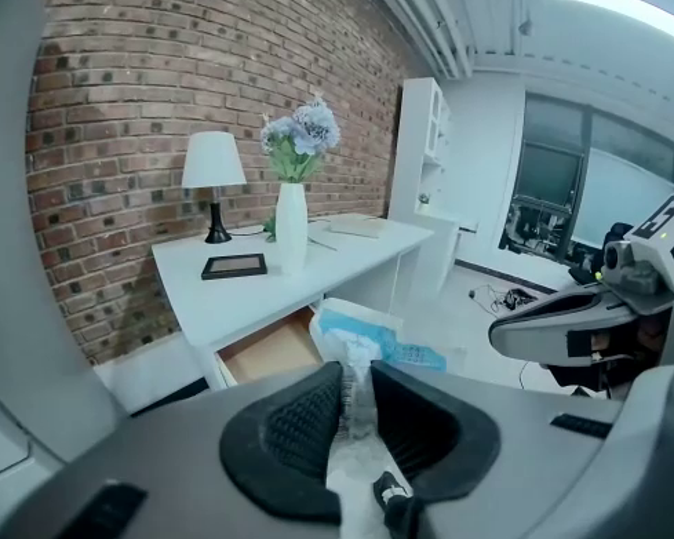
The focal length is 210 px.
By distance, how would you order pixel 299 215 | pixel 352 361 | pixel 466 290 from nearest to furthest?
pixel 352 361 → pixel 299 215 → pixel 466 290

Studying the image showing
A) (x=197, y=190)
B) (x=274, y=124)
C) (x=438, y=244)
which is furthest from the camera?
(x=438, y=244)

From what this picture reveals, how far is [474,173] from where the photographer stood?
220.0 cm

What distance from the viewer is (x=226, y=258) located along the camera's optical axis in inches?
21.17

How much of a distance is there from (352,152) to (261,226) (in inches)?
32.68

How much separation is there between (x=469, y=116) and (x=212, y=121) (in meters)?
2.92

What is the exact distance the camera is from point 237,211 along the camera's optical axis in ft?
2.79

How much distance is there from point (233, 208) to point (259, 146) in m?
0.30

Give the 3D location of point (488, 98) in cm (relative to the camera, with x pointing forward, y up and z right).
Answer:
(179.4, 218.6, 189.5)

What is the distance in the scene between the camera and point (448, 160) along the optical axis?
2267mm

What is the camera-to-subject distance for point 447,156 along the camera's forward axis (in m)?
2.16

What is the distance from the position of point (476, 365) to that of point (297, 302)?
4.152 feet

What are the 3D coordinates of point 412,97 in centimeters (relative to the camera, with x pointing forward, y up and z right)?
(136.6, 144.0, 61.2)

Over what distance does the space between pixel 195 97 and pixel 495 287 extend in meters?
3.02

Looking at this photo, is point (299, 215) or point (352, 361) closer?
point (352, 361)

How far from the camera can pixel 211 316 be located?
0.34 metres

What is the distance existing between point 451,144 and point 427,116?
1.22m

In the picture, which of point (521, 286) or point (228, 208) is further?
point (521, 286)

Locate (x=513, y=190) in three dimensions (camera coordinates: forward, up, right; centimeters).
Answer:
(211.7, 103.9, 231.5)

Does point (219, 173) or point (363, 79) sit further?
point (363, 79)

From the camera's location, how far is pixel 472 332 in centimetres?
138.1

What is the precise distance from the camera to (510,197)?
2.06m

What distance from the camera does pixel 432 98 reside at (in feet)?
4.25
